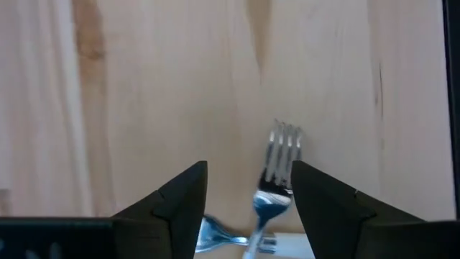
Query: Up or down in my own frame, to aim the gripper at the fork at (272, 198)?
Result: Down.
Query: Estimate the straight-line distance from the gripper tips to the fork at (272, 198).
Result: 2.6cm.
